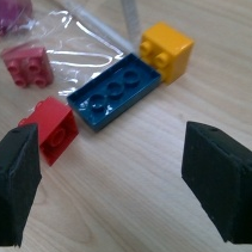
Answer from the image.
does the camera sit more than 47 cm from the surface at (13, 89)
Write 1 for yes and 0 for no.
0
What depth would a depth sensor at the camera report for the surface at (195, 19)? [cm]
24 cm.
Of the surface at (131, 42) and the surface at (105, 161), which sits deeper in the scene?
The surface at (131, 42).
how far away is the surface at (55, 37) from the camera in this shot
[cm]
23 cm.
In this photo, does the surface at (203, 29) lie less than 11 cm from the point the shot was taken from? Write 1 for yes and 0 for no.
0
Depth of the surface at (68, 200) from the viewer? [cm]
16 cm.
